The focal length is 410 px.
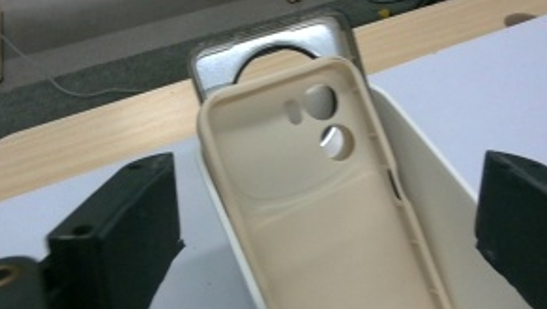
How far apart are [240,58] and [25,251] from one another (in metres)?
0.20

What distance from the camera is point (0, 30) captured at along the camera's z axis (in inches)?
68.16

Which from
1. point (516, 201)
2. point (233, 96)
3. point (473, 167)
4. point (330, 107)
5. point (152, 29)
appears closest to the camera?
point (516, 201)

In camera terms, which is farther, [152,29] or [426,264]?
[152,29]

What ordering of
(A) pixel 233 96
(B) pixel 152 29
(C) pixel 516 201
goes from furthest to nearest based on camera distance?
(B) pixel 152 29, (A) pixel 233 96, (C) pixel 516 201

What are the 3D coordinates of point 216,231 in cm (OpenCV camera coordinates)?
(-3.7, 5.0, 27.0)

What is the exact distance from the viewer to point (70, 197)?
294 mm

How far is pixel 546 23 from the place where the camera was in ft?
1.31

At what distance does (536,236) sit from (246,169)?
0.12 metres

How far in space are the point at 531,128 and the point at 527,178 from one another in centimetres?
27.4

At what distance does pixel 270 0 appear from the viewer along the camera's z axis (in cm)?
178.1

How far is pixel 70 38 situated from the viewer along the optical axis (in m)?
1.67

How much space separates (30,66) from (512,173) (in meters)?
1.80

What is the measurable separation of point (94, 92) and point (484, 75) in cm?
137.0

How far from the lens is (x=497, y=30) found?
1.300 feet

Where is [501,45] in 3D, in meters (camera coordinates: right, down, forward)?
(0.222, -0.106, 0.380)

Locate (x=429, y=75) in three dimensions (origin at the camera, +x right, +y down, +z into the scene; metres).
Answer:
(0.140, -0.070, 0.355)

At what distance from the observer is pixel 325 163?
0.624 ft

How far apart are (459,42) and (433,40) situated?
0.091 ft

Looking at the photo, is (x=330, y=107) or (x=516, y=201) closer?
(x=516, y=201)

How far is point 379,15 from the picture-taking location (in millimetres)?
1622

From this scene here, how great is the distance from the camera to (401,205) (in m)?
0.19

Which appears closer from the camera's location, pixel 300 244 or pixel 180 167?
pixel 300 244
